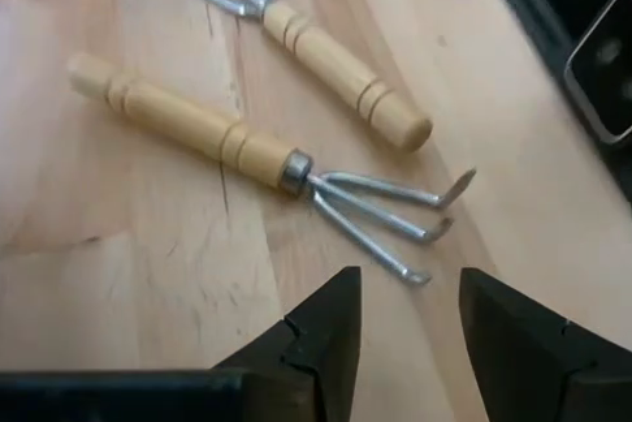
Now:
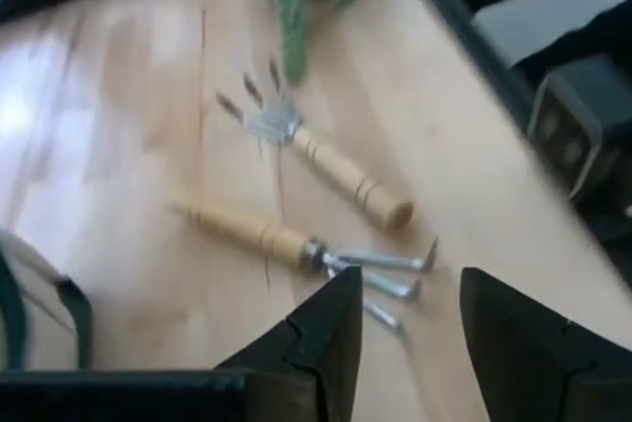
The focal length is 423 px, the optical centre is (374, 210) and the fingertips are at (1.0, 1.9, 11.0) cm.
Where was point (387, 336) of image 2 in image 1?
[391, 282]
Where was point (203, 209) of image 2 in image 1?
[131, 91]
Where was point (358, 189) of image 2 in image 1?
[362, 94]
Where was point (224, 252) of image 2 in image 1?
[155, 151]
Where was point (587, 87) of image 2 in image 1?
out of view
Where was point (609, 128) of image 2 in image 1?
out of view
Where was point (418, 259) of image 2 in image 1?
[432, 195]
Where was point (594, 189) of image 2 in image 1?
out of view
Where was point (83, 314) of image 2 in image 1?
out of view
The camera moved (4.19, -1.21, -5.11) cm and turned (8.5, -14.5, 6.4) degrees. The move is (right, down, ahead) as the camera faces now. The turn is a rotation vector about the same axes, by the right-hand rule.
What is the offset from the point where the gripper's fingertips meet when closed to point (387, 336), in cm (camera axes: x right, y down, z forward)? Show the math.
Match in image 1: (391, 282)
Lens distortion: small
Corrected for the turn = (391, 282) rotated by (-8.5, 14.5, -6.4) degrees = (517, 345)
Shift in x = 517 − 387 = 130 px
Pixels from centre = 517 − 374 = 143 px
Depth = (focal length × move right − pixels from centre × move ahead) / shift = (423 × 4.19 − 143 × (-5.11)) / 130 = (1772.37 − (-730.73)) / 130 = 2503.1 / 130 = 19.3 cm
Right of the camera = (x − centre x) × depth / focal length = (387 − 374) × 19.3 / 423 = 0.6 cm
Down from the camera = (y − centre y) × depth / focal length = (336 − 210) × 19.3 / 423 = 5.7 cm
From the fingertips = (right, down, depth) − fingertips = (0.6, 5.7, 19.3) − (1.0, 1.9, 11.0) = (-0.4, 3.8, 8.3) cm
Would the fingertips close on that exact spot? no
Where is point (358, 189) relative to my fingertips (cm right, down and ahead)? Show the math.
Match in image 1: (362, 94)
Lens distortion: small
Corrected for the turn = (362, 94) rotated by (-8.5, 14.5, -6.4) degrees = (460, 154)
Shift in x = 460 − 358 = 102 px
Pixels from centre = 460 − 374 = 86 px
Depth = (focal length × move right − pixels from centre × move ahead) / shift = (423 × 4.19 − 86 × (-5.11)) / 102 = (1772.37 − (-439.46)) / 102 = 2211.83 / 102 = 21.7 cm
Right of the camera = (x − centre x) × depth / focal length = (358 − 374) × 21.7 / 423 = -0.8 cm
Down from the camera = (y − centre y) × depth / focal length = (189 − 210) × 21.7 / 423 = -1.1 cm
From the fingertips = (right, down, depth) − fingertips = (-0.8, -1.1, 21.7) − (1.0, 1.9, 11.0) = (-1.8, -3.0, 10.7) cm
Would the fingertips close on that exact spot? no
